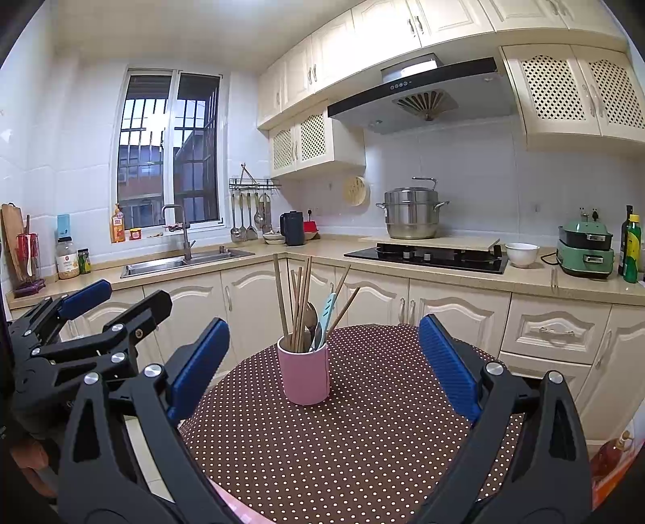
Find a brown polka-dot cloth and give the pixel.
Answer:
(363, 443)

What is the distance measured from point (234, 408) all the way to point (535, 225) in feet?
4.519

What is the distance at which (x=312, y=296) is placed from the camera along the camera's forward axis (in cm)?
135.8

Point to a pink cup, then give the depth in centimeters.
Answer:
[305,375], 33.9 centimeters

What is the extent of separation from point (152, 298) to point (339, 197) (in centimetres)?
181.3

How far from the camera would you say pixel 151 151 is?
4.559 ft

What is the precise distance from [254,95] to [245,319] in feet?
5.851

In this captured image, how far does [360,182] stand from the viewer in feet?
5.512

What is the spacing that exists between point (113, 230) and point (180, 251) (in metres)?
0.523

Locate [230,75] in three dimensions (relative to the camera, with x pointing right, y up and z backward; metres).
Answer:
(-0.785, 1.455, -1.606)

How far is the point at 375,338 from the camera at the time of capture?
0.567 m

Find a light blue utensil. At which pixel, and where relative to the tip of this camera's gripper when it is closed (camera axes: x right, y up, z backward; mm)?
[327, 315], offset (5, -66, -249)

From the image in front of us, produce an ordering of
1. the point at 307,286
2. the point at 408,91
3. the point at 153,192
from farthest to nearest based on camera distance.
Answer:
the point at 153,192
the point at 408,91
the point at 307,286

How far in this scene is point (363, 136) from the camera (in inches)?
63.05

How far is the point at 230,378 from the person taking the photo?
0.417 m

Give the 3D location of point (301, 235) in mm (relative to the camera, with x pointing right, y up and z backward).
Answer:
(-155, 95, -1712)

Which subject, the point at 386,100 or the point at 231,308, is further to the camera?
the point at 231,308

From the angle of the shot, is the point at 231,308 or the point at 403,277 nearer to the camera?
the point at 403,277

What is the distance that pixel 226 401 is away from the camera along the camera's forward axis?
0.349m

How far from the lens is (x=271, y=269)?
1.415m
